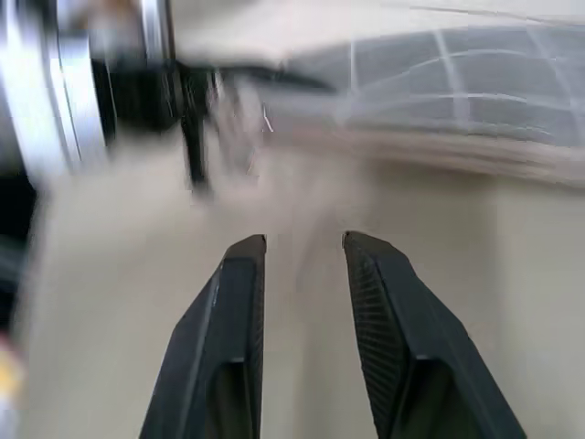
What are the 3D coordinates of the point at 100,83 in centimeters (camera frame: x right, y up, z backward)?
(-7.0, 5.1, -13.2)

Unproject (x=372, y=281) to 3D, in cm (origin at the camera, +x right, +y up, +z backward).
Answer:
(1.7, -1.2, -7.2)

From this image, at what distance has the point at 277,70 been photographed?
167mm

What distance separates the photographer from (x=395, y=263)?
72 mm

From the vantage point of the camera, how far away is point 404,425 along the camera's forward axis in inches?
2.47

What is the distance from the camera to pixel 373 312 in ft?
0.230

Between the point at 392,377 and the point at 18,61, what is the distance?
0.143 m

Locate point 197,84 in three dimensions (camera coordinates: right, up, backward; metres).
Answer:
(-0.042, 0.063, -0.166)

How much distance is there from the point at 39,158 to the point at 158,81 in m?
0.057

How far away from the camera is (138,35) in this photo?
0.504 ft

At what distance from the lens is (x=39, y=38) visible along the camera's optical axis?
0.118m

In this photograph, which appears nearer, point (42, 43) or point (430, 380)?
point (430, 380)

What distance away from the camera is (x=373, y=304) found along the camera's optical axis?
0.230 ft

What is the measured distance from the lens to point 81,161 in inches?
5.18

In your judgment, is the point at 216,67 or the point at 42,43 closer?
the point at 42,43

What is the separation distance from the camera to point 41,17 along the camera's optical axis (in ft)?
0.389

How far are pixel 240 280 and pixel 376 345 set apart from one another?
2.9cm

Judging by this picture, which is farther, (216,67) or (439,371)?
(216,67)

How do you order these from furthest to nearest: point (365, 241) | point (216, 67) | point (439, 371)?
point (216, 67) → point (365, 241) → point (439, 371)

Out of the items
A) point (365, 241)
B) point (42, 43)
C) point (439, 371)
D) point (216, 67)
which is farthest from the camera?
point (216, 67)

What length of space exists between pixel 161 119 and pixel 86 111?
36mm
